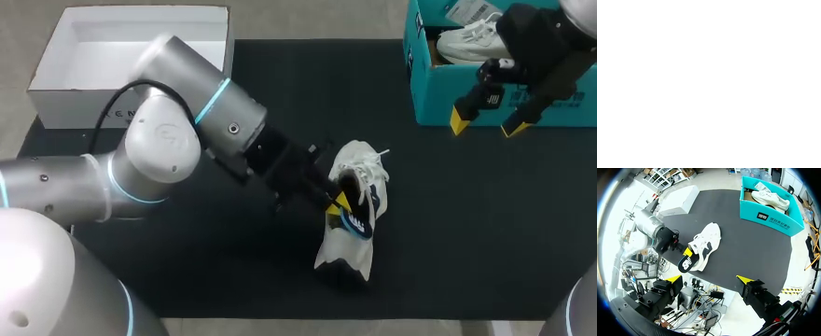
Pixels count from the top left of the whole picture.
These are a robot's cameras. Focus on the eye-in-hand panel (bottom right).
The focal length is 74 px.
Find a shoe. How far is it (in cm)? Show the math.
Position in the image: (709, 236)
Endpoints: (692, 240), (712, 252)
Apparent size = √((712 − 692)² + (252 − 240)²) = 23 px
Actual size ≈ 11.8 cm
Distance = focal length × actual size / apparent size = 74 × 11.8 / 23 = 38.0 cm
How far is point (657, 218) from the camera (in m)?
0.263
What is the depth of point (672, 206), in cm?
48.3
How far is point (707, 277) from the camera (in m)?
0.411
